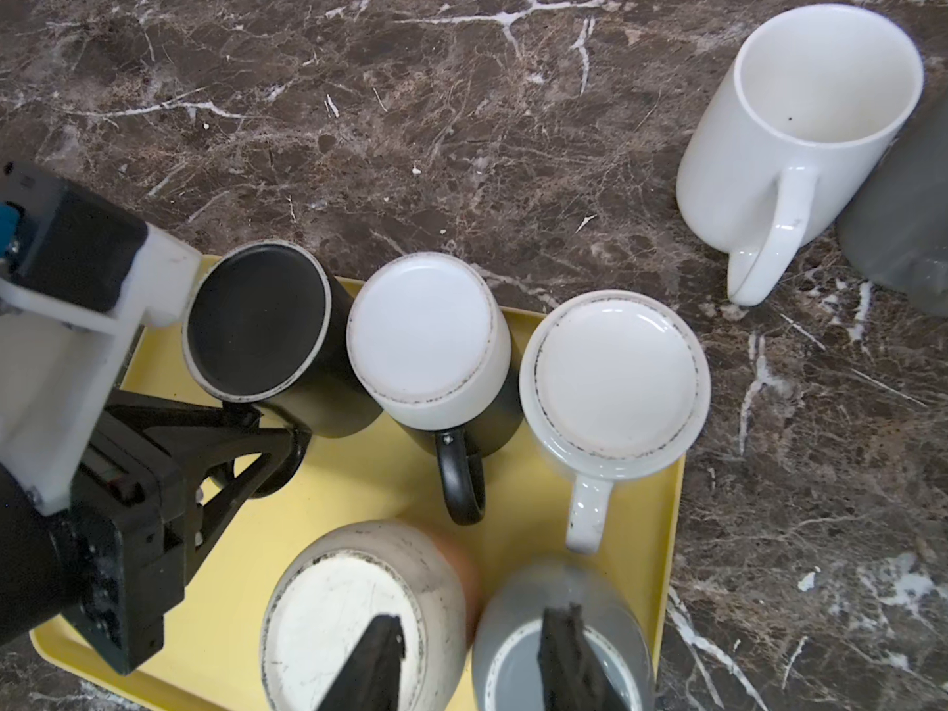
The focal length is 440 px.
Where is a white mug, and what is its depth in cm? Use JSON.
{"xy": [820, 89], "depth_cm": 25.0}
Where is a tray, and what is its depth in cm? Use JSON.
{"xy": [368, 476], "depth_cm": 28.4}
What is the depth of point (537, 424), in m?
0.197
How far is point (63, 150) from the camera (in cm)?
41.3
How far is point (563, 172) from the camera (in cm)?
32.1
